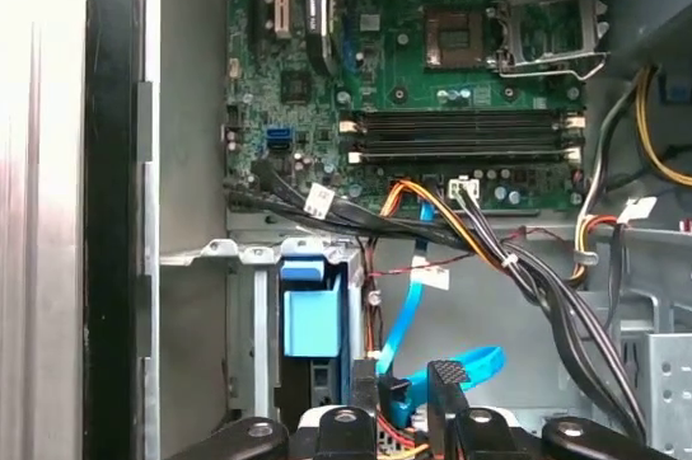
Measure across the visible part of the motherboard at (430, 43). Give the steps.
Physical size ~ 24.4 cm
Endpoints: (230, 39), (596, 47)
Apparent size = sqrt((596 - 230)**2 + (47 - 39)**2) = 366 px
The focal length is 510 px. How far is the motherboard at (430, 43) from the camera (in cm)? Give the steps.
Distance from the camera = focal length * physical size / apparent size = 510 * 24.4 / 366 = 34.0 cm
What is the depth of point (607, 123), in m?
0.335
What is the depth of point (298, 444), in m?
0.107
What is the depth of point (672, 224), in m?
0.337
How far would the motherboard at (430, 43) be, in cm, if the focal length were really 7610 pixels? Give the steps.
Distance from the camera = focal length * physical size / apparent size = 7610 * 24.4 / 366 = 507.3 cm
